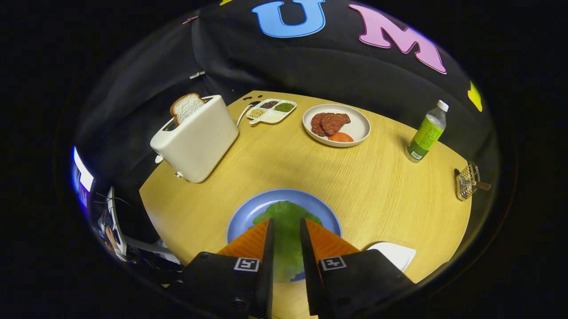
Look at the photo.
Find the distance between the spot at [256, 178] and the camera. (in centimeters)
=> The camera is 32.5 cm from the spot at [256, 178].
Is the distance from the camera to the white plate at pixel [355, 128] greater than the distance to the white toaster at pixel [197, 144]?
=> yes
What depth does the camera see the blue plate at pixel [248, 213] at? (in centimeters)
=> It's roughly 25.0 cm from the lens.
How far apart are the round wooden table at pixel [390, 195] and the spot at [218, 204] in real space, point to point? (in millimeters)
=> I get 386 mm.
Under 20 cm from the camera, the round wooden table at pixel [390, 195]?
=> no
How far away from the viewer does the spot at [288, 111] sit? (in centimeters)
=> I'd say 46.4 cm.
